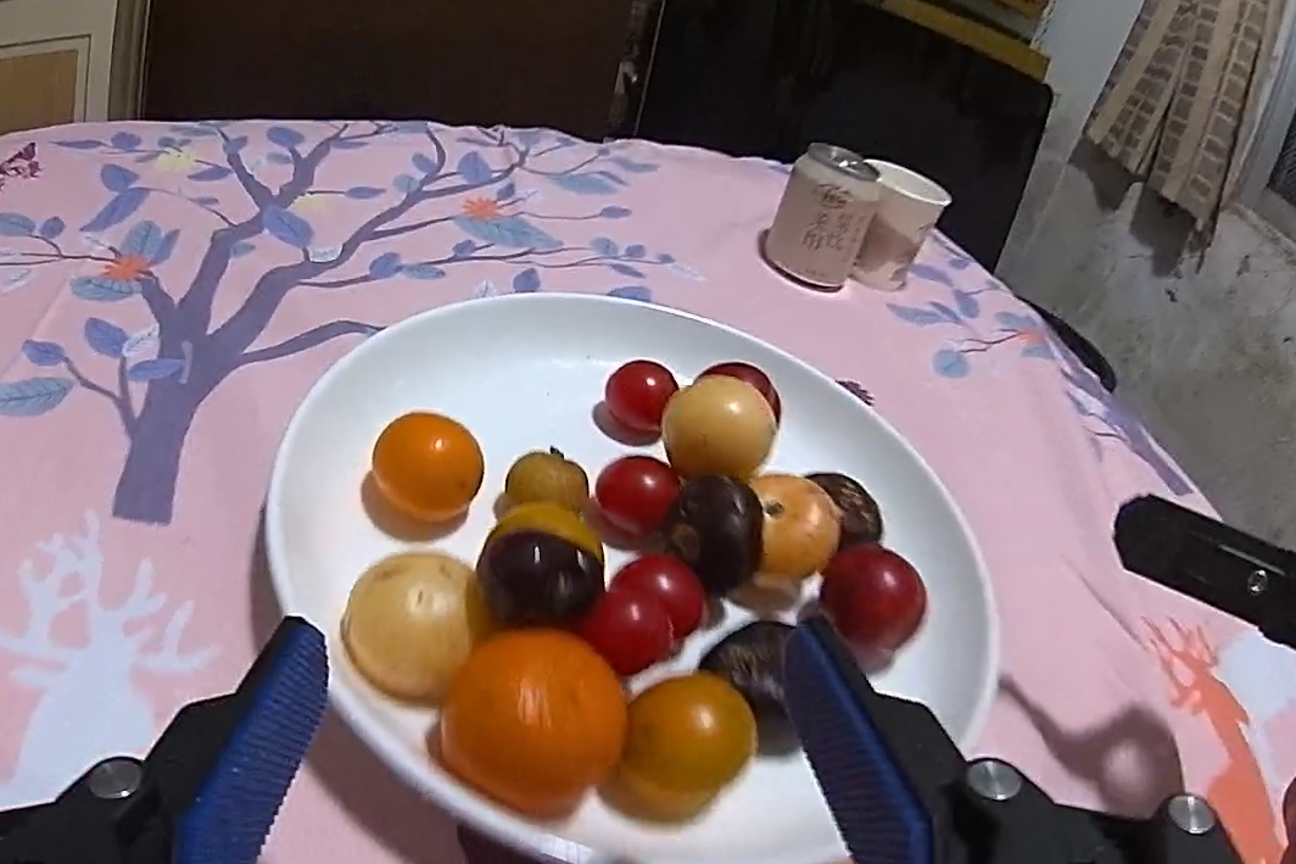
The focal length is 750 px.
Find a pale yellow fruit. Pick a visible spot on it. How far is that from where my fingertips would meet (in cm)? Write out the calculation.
Where the fingertips would meet: pixel (552, 634), depth ≈ 13.1 cm
Pale yellow fruit: pixel (719, 421), depth ≈ 25.1 cm
Ahead = object depth − fingertip depth = 25.1 − 13.1 = 12.0 cm
Right of the fingertips ≈ 5.6 cm
Down from the fingertips ≈ -4.1 cm
Distance = √(ahead² + right² + down²) = √(12.0² + 5.6² + (-4.1)²) = 13.9 cm
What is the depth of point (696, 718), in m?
0.177
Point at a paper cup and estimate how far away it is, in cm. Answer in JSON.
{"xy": [904, 222], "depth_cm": 48.6}
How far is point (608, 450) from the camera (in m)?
0.306
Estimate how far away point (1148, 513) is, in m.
0.139
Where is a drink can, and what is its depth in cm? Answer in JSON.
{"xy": [819, 232], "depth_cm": 47.1}
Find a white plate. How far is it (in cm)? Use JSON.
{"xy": [514, 355], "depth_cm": 32.1}
